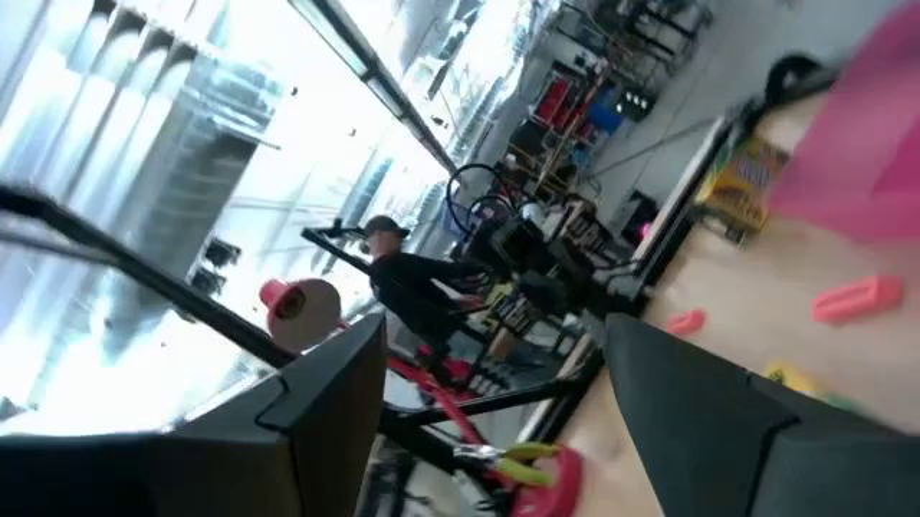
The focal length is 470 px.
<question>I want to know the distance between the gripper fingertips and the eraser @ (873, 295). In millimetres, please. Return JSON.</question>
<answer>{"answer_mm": 347}</answer>
